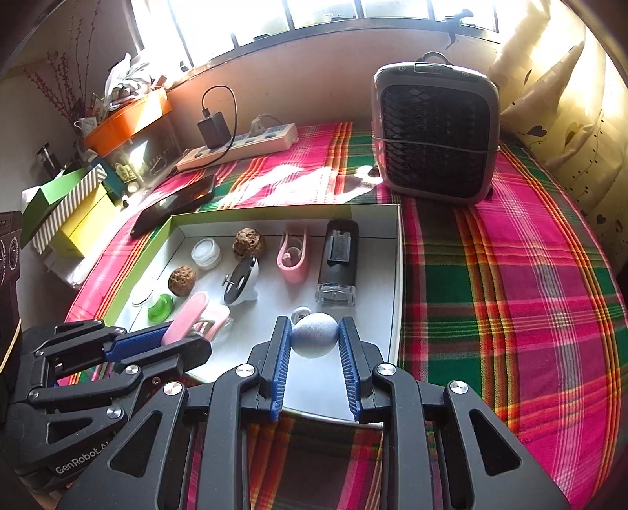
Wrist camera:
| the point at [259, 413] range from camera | 7 centimetres |
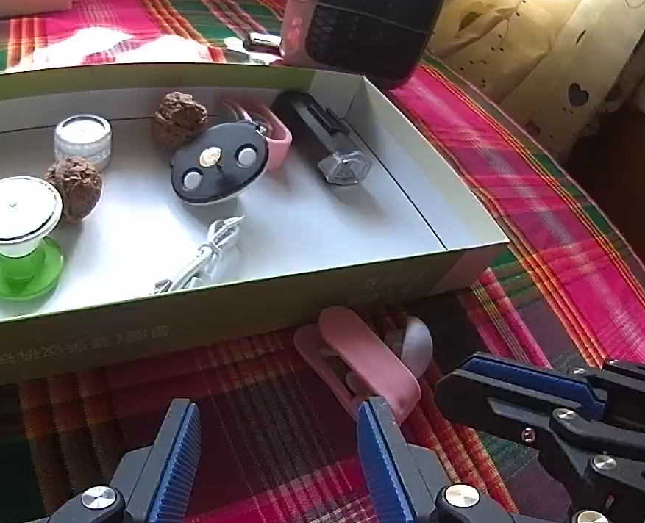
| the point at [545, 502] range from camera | 16 centimetres |
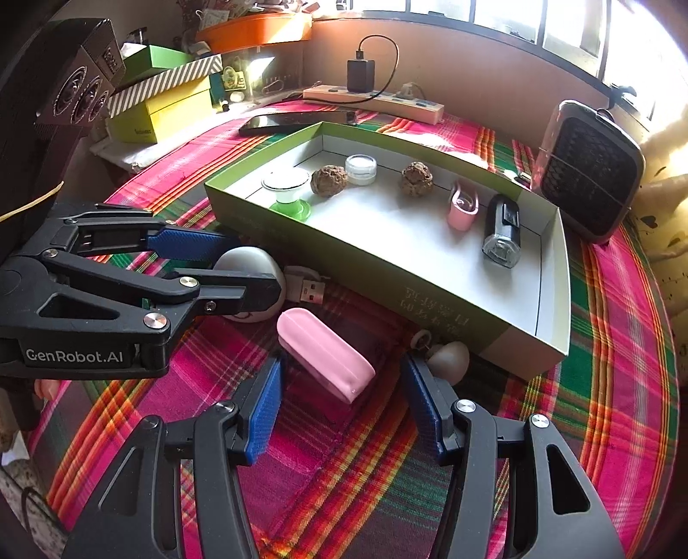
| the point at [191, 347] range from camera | 13 centimetres |
